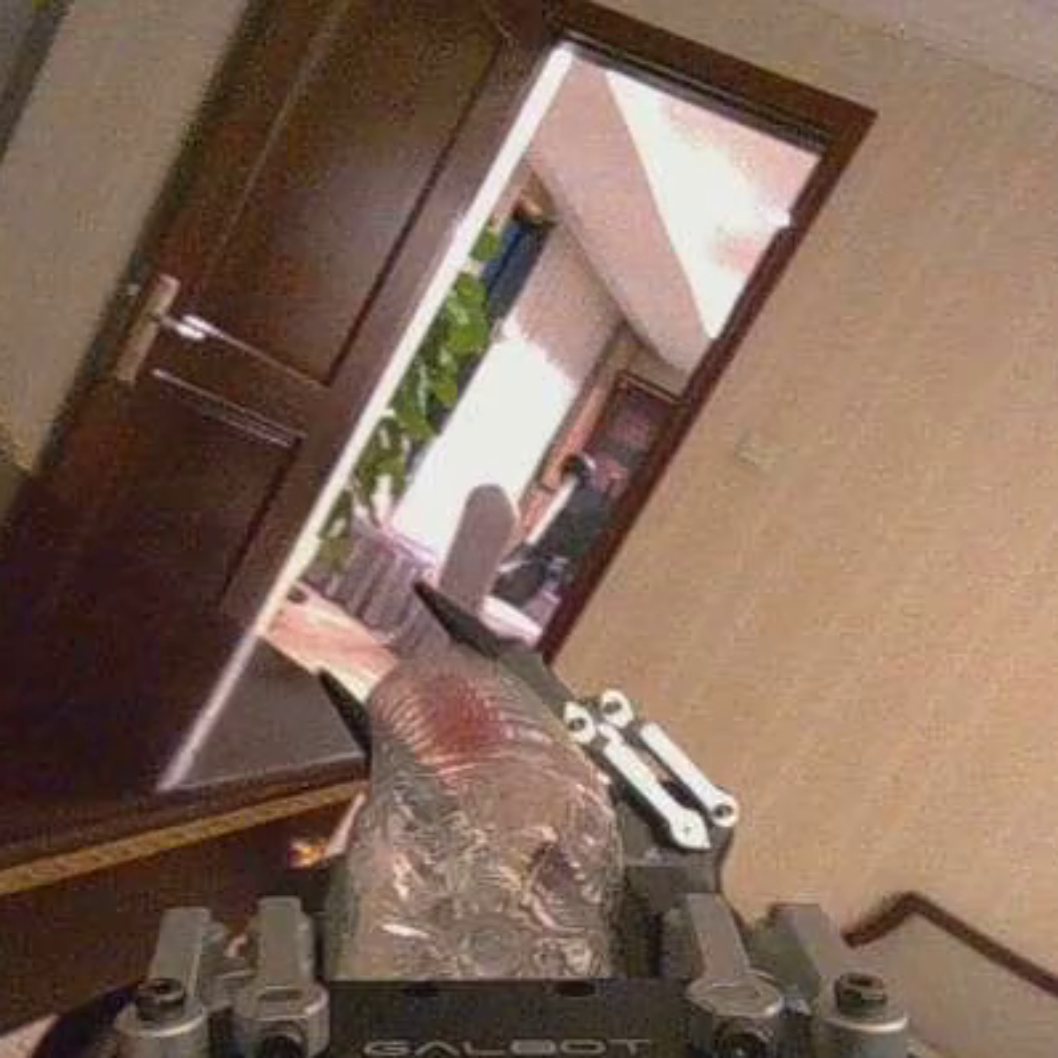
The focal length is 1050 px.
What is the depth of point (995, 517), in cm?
230.3
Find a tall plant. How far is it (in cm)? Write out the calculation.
Location: (458, 336)
Edges: (333, 566), (484, 288)
Size in pixels = sqrt((484 - 333)^2 + (566 - 288)^2) = 316 px
True size: about 110.9 cm
Distance = focal length * true size / size in pixels = 1050 * 110.9 / 316 = 368.5 cm
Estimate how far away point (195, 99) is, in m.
2.196
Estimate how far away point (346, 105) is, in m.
2.338
